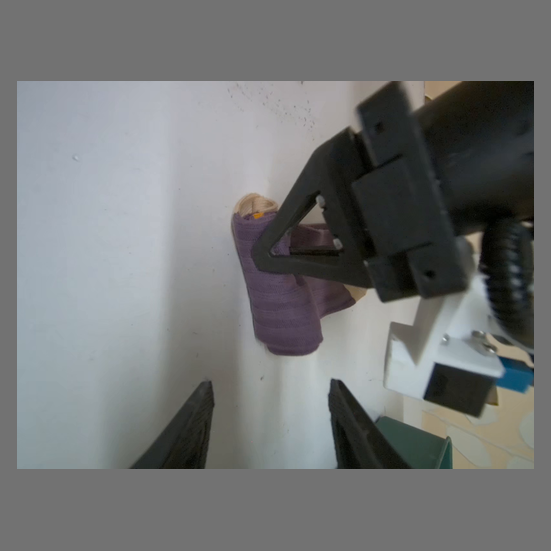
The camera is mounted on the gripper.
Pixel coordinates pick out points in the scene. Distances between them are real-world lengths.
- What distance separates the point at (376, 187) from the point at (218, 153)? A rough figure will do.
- I'd say 12 cm.
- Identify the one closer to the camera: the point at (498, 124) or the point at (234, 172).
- The point at (498, 124) is in front.
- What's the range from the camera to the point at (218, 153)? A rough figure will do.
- The camera is 15 cm from the point at (218, 153).
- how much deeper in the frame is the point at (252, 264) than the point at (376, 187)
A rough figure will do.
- The point at (252, 264) sits 8 cm further back.
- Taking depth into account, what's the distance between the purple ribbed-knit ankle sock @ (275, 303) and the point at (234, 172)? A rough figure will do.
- Approximately 9 cm.
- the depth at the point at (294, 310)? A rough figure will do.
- The point at (294, 310) sits about 15 cm away.
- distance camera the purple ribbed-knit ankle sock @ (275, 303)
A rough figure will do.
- 15 cm or so.
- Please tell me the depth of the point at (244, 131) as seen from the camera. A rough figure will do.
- It's roughly 16 cm from the lens.
